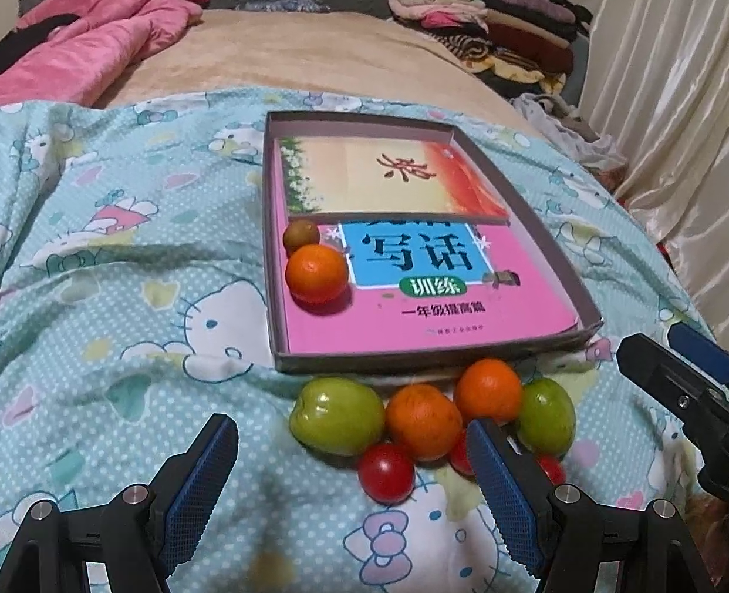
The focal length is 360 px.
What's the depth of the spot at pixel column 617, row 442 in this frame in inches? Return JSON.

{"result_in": 7.6}

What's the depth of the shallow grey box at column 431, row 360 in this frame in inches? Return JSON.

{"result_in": 7.4}

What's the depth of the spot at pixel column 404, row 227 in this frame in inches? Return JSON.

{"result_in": 11.4}

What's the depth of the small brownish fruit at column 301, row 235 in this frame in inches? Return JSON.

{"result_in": 9.1}

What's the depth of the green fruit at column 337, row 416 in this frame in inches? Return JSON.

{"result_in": 6.1}

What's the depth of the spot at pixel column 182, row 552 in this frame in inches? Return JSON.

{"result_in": 2.4}

